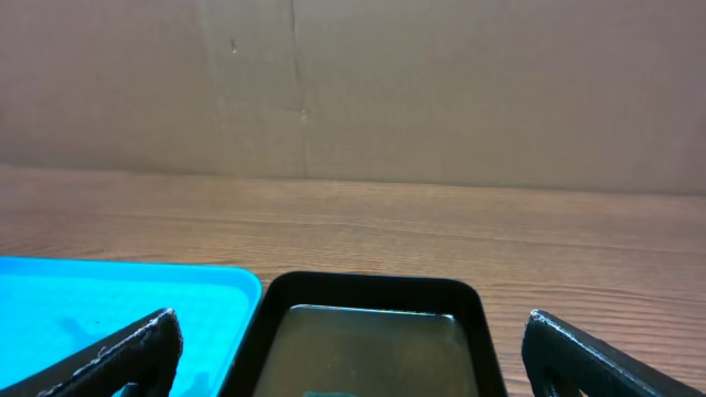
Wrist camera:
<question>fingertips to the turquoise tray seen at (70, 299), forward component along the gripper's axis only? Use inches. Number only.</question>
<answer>8.7</answer>
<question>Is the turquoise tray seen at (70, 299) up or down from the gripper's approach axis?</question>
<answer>down</answer>
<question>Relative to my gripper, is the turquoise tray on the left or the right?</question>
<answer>left</answer>
